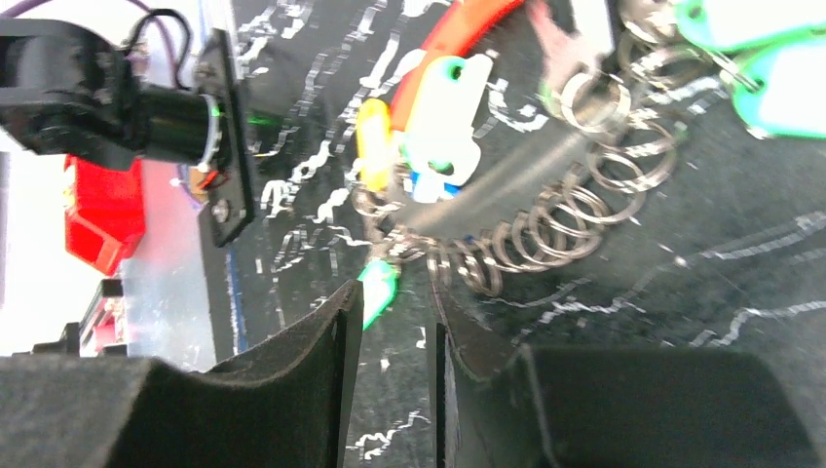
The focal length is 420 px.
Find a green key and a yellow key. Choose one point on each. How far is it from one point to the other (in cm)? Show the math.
Green key: at (778, 109), depth ≈ 10.4 cm
Yellow key: at (374, 138), depth ≈ 21.4 cm
Gap in the image plane ≈ 11.2 cm
Depth gap = 21.4 - 10.4 = 11.0 cm
Straight-line distance = √(gap in the image plane² + depth gap²) = √(11.2² + 11.0²) = 15.7 cm
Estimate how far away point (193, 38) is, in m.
0.45
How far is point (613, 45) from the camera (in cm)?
12.0
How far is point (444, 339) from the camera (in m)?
0.09
